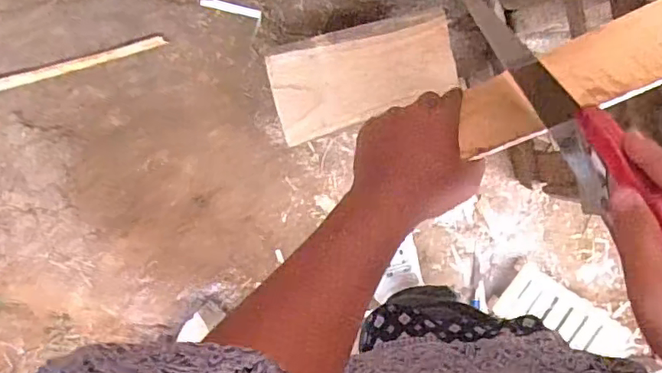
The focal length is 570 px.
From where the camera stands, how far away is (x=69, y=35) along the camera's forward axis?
115.0 centimetres

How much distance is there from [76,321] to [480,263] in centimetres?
83.1

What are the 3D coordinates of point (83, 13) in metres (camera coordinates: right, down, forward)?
(-0.466, -0.328, 1.147)

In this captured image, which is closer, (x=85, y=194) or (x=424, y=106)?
(x=424, y=106)

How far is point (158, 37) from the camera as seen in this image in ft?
3.90

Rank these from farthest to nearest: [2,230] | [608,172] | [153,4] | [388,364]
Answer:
[153,4] > [2,230] > [388,364] > [608,172]

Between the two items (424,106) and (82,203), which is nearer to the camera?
(424,106)

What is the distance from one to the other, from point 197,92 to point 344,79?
313mm

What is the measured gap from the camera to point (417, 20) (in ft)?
3.38

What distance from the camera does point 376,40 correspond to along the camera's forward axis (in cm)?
104.0

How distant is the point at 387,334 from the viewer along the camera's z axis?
49.6 centimetres

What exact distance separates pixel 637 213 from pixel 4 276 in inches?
44.48

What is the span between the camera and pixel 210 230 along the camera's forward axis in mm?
1228

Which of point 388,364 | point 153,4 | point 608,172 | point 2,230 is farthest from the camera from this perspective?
point 153,4

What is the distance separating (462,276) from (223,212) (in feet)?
1.75

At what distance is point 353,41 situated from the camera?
1035mm

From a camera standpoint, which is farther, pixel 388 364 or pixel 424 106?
pixel 424 106

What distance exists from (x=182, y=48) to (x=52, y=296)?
54.5 cm

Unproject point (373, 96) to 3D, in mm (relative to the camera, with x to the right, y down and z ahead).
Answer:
(83, -170, 1081)

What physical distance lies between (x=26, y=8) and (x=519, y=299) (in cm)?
111.7

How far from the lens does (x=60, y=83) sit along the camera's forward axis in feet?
3.67

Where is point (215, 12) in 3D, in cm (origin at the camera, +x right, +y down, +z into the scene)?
(-23.2, -35.4, 120.6)

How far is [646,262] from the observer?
28.7 cm
